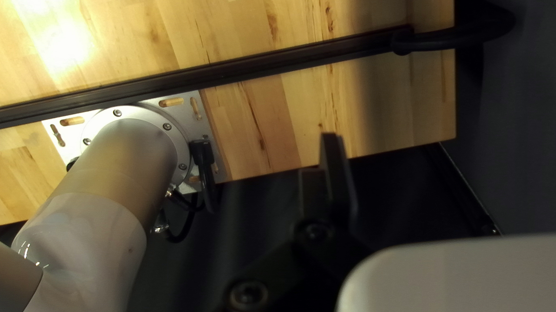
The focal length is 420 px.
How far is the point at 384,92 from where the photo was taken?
1.578 feet

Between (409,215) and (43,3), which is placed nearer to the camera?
(43,3)

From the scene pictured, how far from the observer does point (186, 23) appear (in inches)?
17.44

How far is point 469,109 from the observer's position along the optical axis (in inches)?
24.85

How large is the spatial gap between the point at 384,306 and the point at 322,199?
5.2cm

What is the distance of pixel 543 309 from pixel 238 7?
0.417m

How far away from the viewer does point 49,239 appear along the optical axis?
0.335 meters

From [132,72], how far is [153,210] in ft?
0.538

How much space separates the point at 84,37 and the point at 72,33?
1.2 centimetres

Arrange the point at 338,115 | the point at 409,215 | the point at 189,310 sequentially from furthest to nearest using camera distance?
the point at 409,215, the point at 189,310, the point at 338,115

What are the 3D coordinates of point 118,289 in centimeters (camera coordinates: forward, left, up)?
(31.1, 11.5, -9.7)

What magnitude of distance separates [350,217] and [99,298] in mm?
246

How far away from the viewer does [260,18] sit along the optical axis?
44.0 centimetres

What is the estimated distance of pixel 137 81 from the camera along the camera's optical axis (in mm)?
473

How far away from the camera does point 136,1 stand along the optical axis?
1.417 feet

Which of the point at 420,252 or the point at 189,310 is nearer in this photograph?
the point at 420,252

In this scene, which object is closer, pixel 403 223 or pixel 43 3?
pixel 43 3

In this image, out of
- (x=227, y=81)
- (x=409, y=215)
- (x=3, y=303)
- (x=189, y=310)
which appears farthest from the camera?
(x=409, y=215)

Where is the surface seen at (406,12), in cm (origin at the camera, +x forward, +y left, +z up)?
(43.7, -13.3, 14.8)

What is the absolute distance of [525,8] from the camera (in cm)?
45.6

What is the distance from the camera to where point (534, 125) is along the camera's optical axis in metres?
0.494

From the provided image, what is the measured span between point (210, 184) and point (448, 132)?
0.296 meters

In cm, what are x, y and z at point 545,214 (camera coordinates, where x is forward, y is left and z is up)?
(50.9, -32.5, -7.2)
